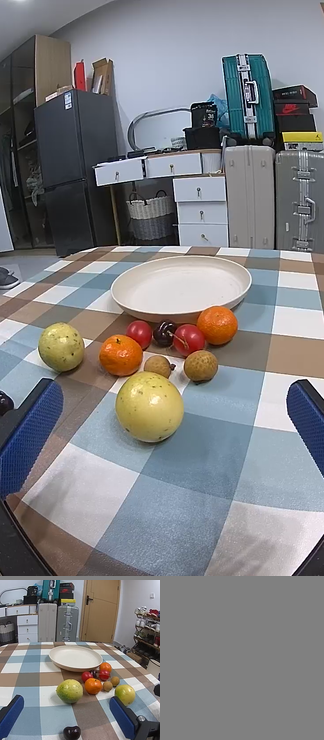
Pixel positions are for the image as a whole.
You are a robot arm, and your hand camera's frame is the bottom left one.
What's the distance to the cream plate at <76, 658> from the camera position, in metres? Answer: 0.447 metres
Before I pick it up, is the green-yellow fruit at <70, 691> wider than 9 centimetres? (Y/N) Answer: N
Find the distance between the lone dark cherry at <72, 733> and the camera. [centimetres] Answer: 14.7 centimetres
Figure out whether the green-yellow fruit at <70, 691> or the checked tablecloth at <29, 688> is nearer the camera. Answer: the green-yellow fruit
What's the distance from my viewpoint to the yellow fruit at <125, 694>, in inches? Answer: 8.4 inches
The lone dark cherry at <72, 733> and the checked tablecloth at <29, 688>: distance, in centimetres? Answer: 17.5 centimetres
